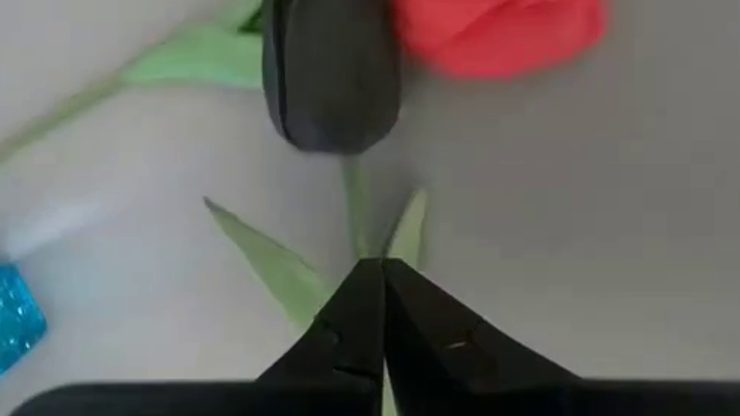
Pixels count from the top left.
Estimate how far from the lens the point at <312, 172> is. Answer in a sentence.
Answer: It's 14.8 centimeters away.
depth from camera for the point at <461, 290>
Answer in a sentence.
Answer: I'd say 14.1 centimeters.
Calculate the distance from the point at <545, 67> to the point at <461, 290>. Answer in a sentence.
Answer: The distance is about 6.4 centimeters.
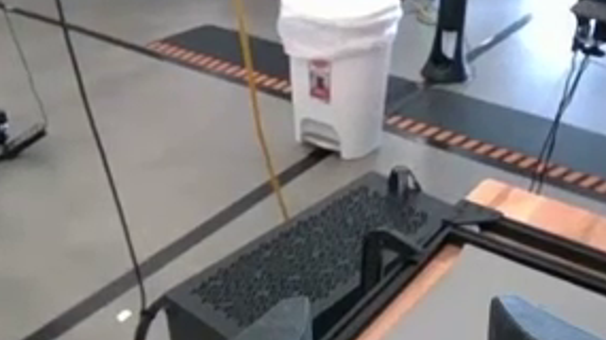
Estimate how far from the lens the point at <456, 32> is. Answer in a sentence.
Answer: It's 343.9 centimeters away.
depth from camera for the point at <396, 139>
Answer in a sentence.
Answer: I'd say 290.2 centimeters.
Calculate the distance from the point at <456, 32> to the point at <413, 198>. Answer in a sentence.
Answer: The distance is about 217.9 centimeters.
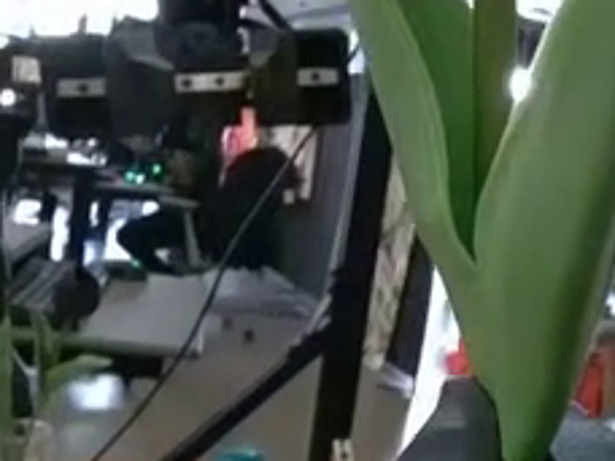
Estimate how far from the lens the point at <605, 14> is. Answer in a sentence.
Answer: It's 8.2 centimeters away.
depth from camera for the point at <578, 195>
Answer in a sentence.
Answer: I'd say 8.4 centimeters.
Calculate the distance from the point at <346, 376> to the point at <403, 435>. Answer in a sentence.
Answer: The distance is about 299.5 centimeters.
